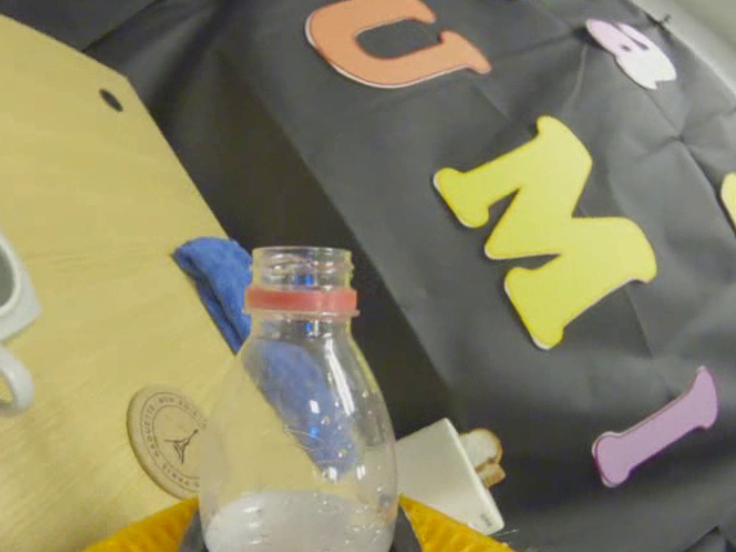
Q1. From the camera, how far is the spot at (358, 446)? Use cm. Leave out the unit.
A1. 10.3

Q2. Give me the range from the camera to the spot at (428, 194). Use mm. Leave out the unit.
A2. 711

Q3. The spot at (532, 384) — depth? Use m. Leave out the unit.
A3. 0.640

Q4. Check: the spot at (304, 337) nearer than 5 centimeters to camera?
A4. no

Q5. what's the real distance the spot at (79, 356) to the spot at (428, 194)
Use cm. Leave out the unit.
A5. 61.6

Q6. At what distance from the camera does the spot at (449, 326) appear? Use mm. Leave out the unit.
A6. 671

